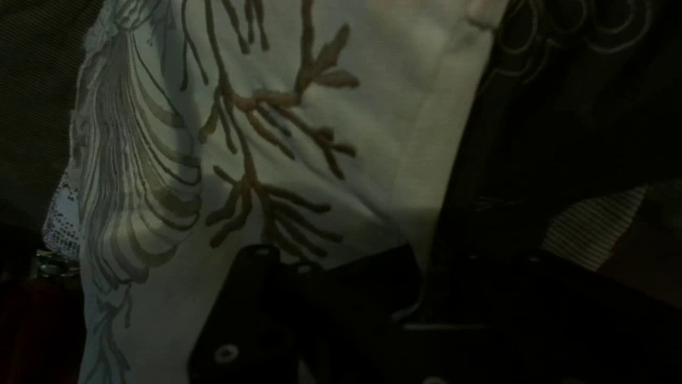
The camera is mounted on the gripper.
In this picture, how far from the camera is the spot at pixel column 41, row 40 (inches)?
~22.5 inches.
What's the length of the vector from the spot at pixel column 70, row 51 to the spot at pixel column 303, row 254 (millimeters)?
~637 millimeters.
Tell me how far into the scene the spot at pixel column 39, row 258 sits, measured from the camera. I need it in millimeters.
~695 millimeters.
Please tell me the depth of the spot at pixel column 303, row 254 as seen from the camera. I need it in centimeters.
~14.7 centimeters.
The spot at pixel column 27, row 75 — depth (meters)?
~0.591 meters.
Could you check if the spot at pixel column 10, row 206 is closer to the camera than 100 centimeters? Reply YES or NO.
YES.
